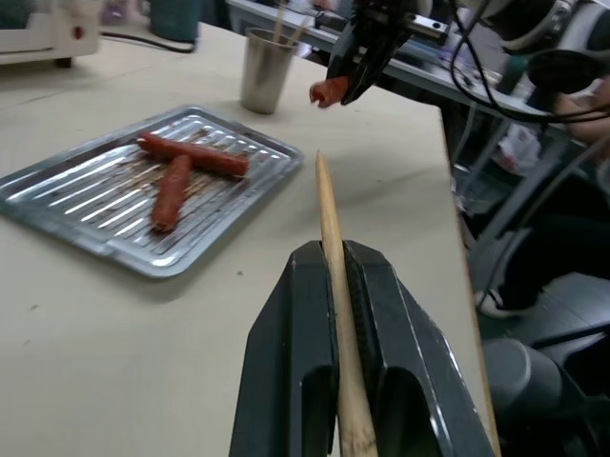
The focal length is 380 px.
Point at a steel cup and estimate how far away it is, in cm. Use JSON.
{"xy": [264, 69], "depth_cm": 44.5}
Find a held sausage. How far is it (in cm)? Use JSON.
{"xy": [329, 91], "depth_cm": 31.5}
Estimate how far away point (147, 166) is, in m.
0.299
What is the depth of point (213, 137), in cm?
37.0
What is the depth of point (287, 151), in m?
0.383
